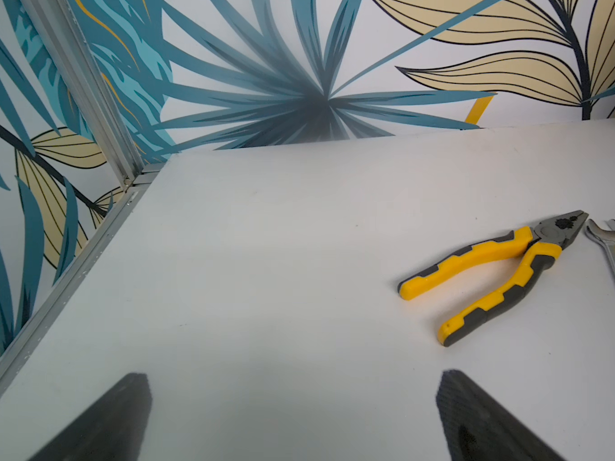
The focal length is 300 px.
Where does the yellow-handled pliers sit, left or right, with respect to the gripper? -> Right
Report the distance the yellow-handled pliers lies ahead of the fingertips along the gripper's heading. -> Roughly 13.9 centimetres
